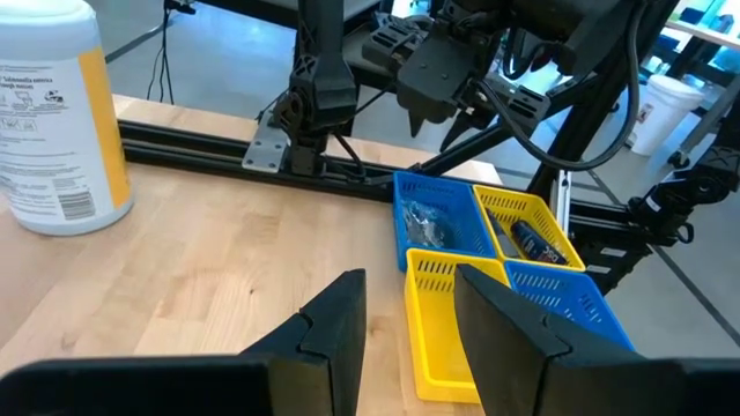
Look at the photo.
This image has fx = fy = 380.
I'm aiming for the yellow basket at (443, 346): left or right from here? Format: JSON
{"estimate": "right"}
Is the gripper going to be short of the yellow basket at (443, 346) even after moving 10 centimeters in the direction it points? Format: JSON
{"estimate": true}
